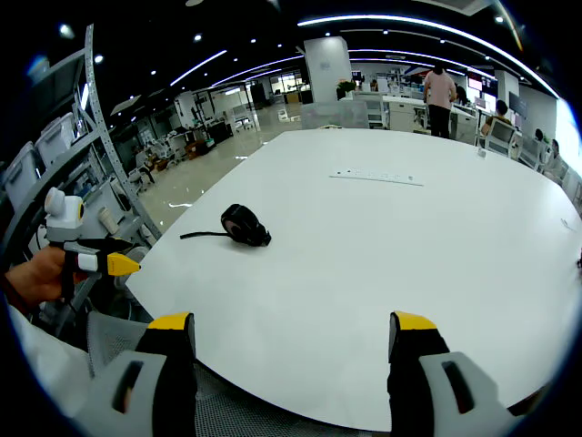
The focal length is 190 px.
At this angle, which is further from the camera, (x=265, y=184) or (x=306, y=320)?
(x=265, y=184)

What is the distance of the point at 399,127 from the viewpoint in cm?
244.9

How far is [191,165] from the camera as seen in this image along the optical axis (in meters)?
3.708

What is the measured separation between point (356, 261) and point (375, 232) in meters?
0.087

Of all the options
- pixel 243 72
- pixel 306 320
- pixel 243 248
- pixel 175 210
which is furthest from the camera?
pixel 243 72

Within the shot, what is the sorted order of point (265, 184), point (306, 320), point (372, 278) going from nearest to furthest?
point (306, 320), point (372, 278), point (265, 184)

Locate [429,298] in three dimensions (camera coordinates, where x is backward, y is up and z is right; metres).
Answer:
(-0.243, -0.121, 0.222)

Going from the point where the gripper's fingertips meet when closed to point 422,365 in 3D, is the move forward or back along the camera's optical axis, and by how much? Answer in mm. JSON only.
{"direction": "back", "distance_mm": 74}

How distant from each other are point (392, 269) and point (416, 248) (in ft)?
0.241

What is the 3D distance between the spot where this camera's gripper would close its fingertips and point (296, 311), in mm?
176

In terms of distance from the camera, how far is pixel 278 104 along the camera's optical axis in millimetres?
5270

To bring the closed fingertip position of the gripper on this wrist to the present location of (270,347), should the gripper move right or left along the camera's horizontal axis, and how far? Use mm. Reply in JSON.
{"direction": "left", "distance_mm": 40}

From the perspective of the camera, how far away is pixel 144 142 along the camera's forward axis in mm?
4290

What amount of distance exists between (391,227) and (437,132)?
310.3 centimetres

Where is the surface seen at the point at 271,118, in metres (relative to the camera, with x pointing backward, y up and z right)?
(-4.898, 3.018, -0.672)

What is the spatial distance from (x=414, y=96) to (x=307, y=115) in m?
4.611

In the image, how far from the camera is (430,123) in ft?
7.175

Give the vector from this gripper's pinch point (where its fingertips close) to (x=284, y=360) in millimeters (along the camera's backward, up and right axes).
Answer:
(-99, -133, -19)

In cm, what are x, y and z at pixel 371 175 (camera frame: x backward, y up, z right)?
(-55.0, 15.2, 23.7)

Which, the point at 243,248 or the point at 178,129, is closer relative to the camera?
the point at 243,248

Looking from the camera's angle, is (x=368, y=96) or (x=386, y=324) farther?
(x=368, y=96)

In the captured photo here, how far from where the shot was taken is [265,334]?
260 mm

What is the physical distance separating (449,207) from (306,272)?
1.342ft

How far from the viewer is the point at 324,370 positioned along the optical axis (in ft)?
0.669

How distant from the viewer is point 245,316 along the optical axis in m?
0.289

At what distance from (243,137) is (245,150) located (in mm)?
1188

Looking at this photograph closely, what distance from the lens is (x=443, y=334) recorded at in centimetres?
19.0
